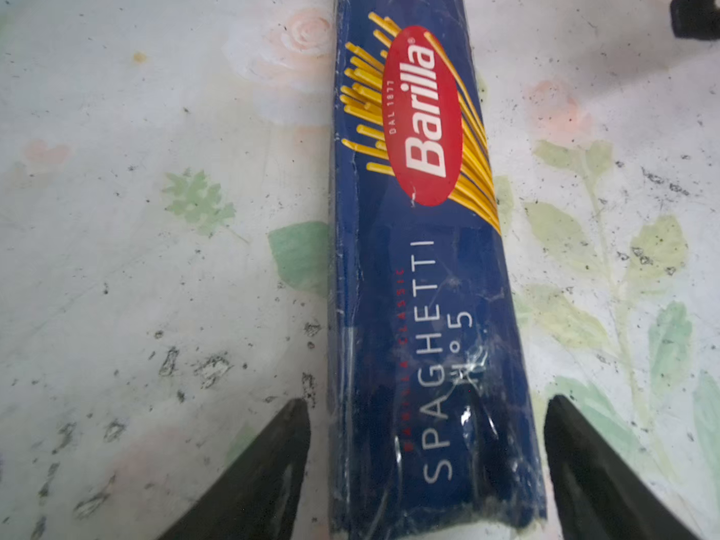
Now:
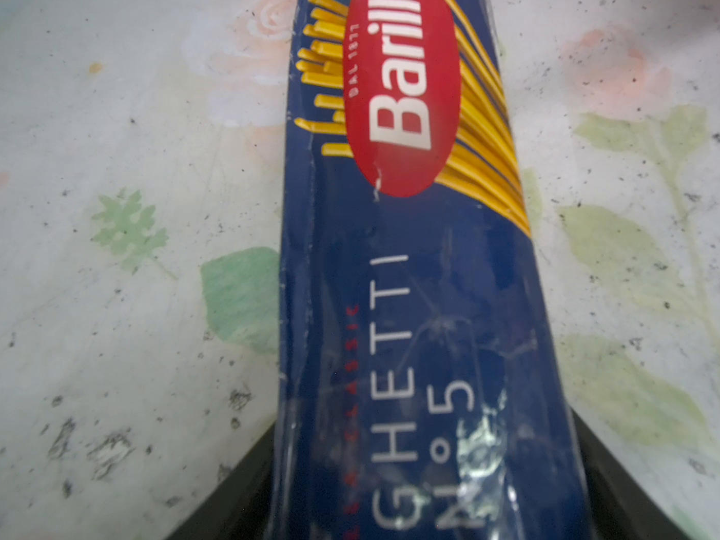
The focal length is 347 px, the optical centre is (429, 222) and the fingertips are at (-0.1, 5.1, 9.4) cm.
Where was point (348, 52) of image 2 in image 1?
[386, 100]
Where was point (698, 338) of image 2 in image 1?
[603, 287]
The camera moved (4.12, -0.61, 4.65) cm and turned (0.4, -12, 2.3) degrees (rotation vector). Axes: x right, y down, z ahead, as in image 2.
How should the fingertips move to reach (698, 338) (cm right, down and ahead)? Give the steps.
Match in image 1: (603, 287)
Lens distortion: small
Corrected for the turn = (603, 287) rotated by (-0.4, 12, -2.3) degrees = (710, 289)
Shift in y = 289 − 338 = -49 px
Pixels from centre = 289 − 222 = 67 px
Depth = (focal length × move down − pixels from centre × move ahead) / shift = (347 × (-0.61) − 67 × 4.65) / (-49) = (-211.67 − 311.55) / (-49) = -523.22 / (-49) = 10.7 cm
Right of the camera ≈ 8.3 cm
Down from the camera ≈ 3.4 cm
Offset = (right, down, depth) − fingertips = (8.3, 3.4, 10.7) − (-0.1, 5.1, 9.4) = (8.4, -1.7, 1.3) cm
If I closed now, would that point be between the fingertips? no
